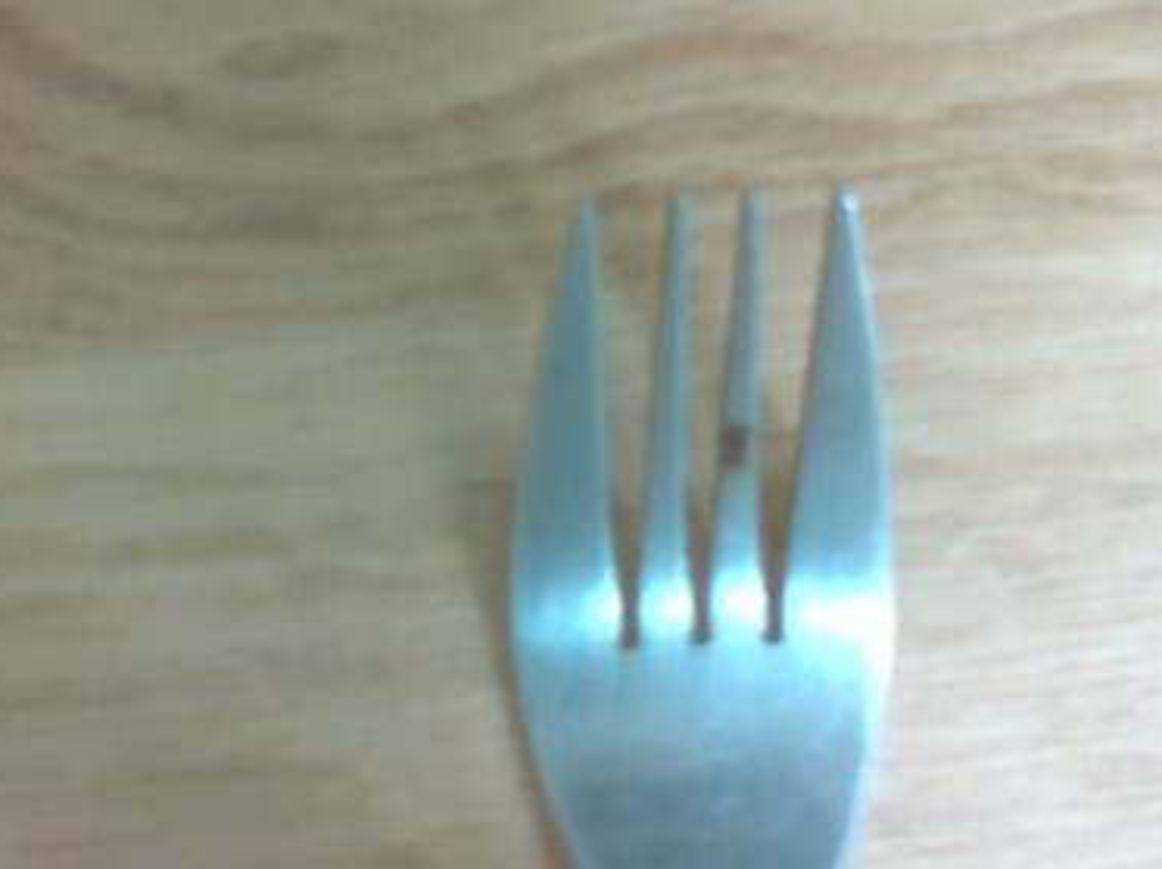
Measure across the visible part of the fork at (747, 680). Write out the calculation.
Physical size ≈ 2.7 cm
Edges: (515, 680), (886, 680)
Size in pixels = 886 − 515 = 371 px
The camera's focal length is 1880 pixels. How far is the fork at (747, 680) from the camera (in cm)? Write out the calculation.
Depth = focal length × physical size / size in pixels = 1880 × 2.7 / 371 = 13.7 cm
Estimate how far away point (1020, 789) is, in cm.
14.6
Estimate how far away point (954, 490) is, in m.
0.145
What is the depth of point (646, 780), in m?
0.141
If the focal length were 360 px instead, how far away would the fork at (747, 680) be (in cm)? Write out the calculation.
Depth = focal length × physical size / size in pixels = 360 × 2.7 / 371 = 2.6 cm
